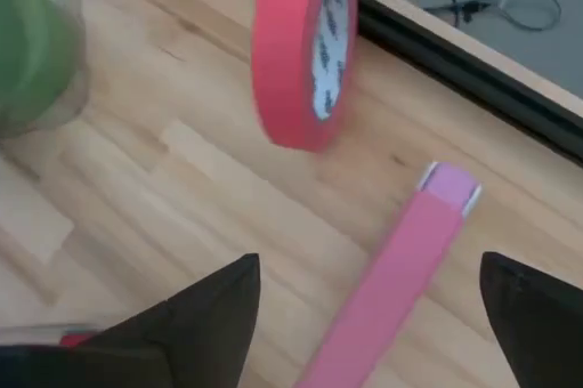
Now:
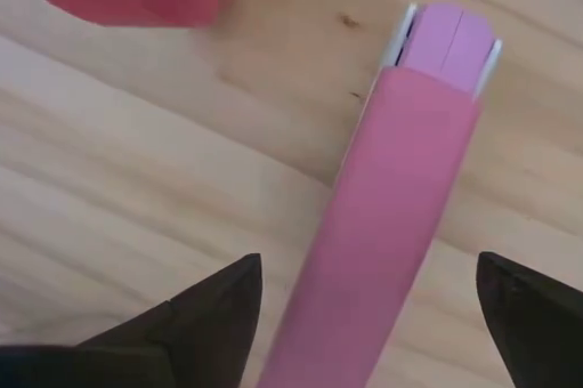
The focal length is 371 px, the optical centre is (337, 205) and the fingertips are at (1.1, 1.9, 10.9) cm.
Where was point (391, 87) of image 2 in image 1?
[417, 200]
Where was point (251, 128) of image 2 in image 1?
[328, 209]
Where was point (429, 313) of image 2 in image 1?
[423, 357]
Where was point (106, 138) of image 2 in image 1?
[235, 198]
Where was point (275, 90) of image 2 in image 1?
[348, 190]
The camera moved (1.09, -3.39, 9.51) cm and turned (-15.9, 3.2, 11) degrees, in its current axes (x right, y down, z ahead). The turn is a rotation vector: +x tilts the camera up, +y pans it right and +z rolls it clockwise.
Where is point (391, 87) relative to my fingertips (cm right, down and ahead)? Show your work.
Match in image 1: (417, 200)
Lens distortion: small
With the camera's turn undone = (417, 200) rotated by (15.9, -3.2, -11) degrees = (386, 81)
Parallax in y = 81 − 87 = -6 px, too small to triangulate
Depth ≈ 11.1 cm
Right of the camera = (x − centre x) × depth ÷ focal length = (391 − 337) × 11.1 ÷ 371 = 1.6 cm
Down from the camera = (y − centre y) × depth ÷ focal length = (87 − 205) × 11.1 ÷ 371 = -3.5 cm
Offset = (right, down, depth) − fingertips = (1.6, -3.5, 11.1) − (1.1, 1.9, 10.9) = (0.5, -5.4, 0.2) cm
Between the fingers? no
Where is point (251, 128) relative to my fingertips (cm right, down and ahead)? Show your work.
Match in image 1: (328, 209)
Lens distortion: small
With the camera's turn undone = (328, 209) rotated by (15.9, -3.2, -11) degrees = (297, 108)
Parallax in x = 297 − 251 = 46 px
Pixels from centre = 297 − 337 = -40 px
Depth = (focal length × move right − pixels from centre × move ahead) ÷ parallax = (371 × 1.09 − (-40) × 9.51) ÷ 46 = (404.39 − (-380.4)) ÷ 46 = 784.79 ÷ 46 = 17.1 cm
Right of the camera = (x − centre x) × depth ÷ focal length = (251 − 337) × 17.1 ÷ 371 = -4.0 cm
Down from the camera = (y − centre y) × depth ÷ focal length = (128 − 205) × 17.1 ÷ 371 = -3.5 cm
Offset = (right, down, depth) − fingertips = (-4.0, -3.5, 17.1) − (1.1, 1.9, 10.9) = (-5.1, -5.4, 6.2) cm
Between the fingers? no
